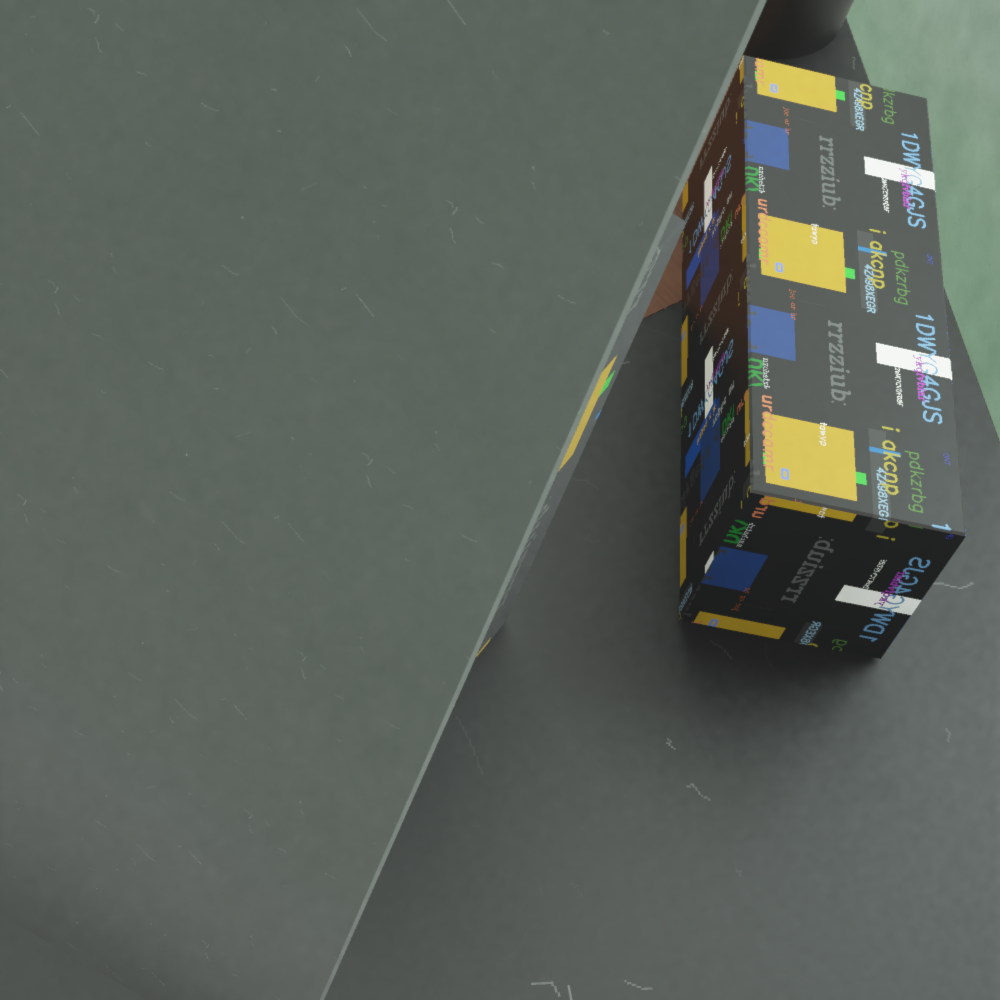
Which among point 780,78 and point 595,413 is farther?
point 780,78

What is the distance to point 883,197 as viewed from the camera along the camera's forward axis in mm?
816

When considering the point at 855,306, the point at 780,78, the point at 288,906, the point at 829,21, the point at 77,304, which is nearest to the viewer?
the point at 77,304

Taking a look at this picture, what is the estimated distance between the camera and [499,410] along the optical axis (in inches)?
14.62

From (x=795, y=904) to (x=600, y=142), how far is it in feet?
1.444

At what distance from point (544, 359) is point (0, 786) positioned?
227 mm

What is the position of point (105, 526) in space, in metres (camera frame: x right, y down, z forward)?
(-0.075, 0.005, 0.441)

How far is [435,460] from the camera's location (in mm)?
386

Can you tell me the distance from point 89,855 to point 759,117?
1.346ft

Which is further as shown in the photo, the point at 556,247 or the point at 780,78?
the point at 780,78

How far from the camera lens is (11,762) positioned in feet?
1.705

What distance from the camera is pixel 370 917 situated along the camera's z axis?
0.681 metres

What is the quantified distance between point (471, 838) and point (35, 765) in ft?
0.711

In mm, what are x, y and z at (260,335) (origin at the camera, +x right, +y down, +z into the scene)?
(-40, -27, 384)

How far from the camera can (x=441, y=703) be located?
433mm

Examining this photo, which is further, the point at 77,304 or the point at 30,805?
the point at 30,805

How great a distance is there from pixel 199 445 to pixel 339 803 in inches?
3.77

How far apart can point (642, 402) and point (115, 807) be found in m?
0.361

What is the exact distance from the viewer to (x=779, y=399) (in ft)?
2.443

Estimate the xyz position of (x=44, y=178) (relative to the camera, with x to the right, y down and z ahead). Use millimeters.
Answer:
(-75, -53, 381)

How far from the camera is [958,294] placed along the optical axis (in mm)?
1597

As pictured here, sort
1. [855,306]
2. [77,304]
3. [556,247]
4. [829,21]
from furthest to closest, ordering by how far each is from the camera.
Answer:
[829,21] > [855,306] > [77,304] > [556,247]

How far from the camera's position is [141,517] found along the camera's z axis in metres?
0.434
